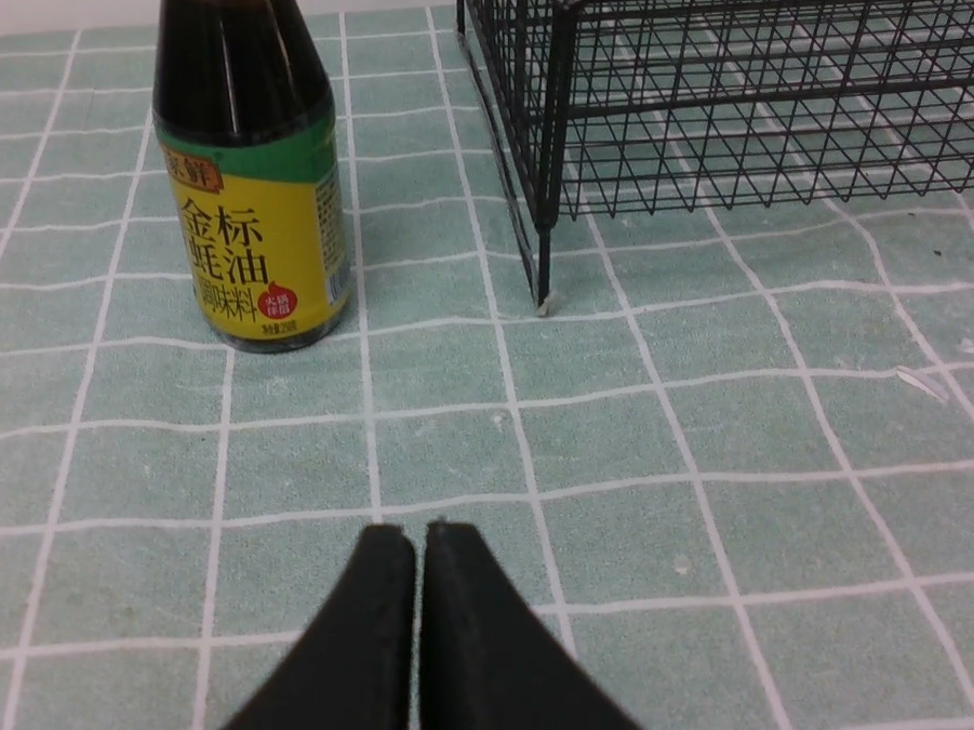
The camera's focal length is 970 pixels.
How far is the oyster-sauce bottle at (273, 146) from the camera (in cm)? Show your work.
Actual size ~ 5.2 cm
Opposite edges: (164, 159), (335, 139)
Apparent size = sqrt((335 - 164)**2 + (159 - 139)**2) = 172 px
Distance = focal length * actual size / apparent size = 970 * 5.2 / 172 = 29.3 cm
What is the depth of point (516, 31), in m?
0.367
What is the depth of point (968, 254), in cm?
38.3
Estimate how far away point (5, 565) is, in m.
0.275
